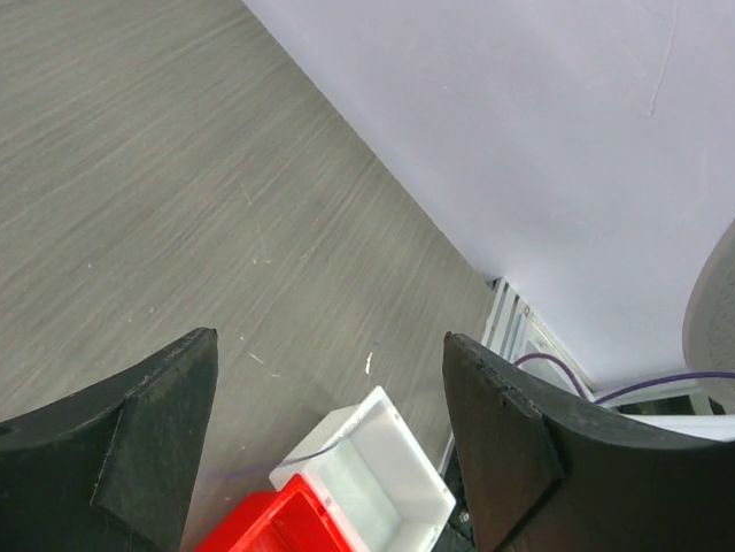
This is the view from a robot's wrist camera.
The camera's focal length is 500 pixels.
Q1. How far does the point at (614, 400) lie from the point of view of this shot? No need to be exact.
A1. 91 centimetres

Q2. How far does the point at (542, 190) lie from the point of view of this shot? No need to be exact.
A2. 72 centimetres

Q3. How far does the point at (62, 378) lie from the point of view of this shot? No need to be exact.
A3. 37 centimetres

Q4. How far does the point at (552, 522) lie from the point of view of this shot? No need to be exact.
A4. 8 centimetres

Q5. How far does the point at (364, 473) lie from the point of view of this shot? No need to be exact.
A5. 52 centimetres

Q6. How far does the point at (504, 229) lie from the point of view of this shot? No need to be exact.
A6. 78 centimetres

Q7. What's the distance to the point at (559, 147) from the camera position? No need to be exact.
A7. 67 centimetres

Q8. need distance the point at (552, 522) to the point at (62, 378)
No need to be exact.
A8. 40 centimetres

